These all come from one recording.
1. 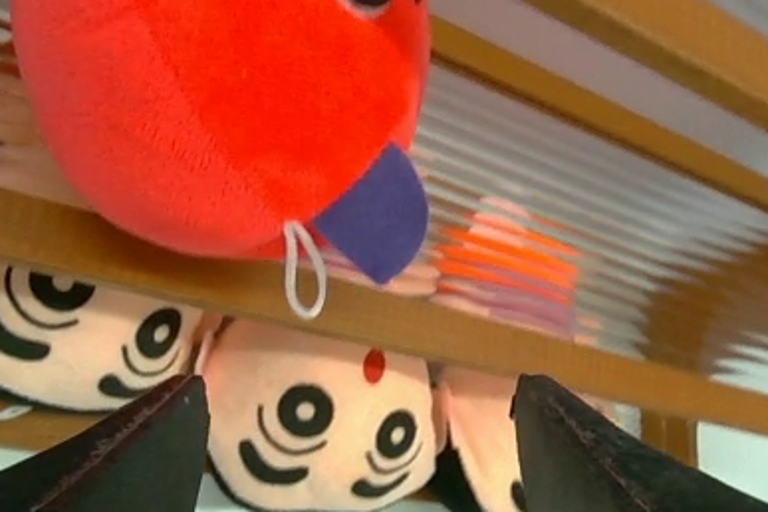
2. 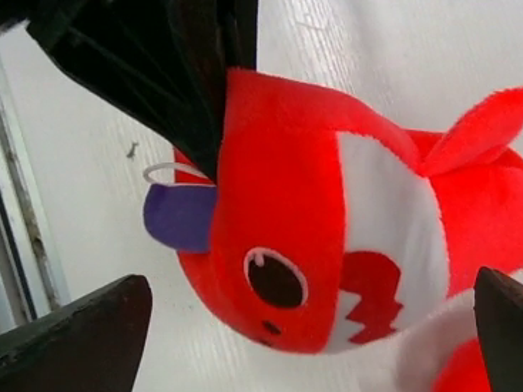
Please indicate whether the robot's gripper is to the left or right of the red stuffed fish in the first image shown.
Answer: Right
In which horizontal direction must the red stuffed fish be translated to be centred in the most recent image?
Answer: Left
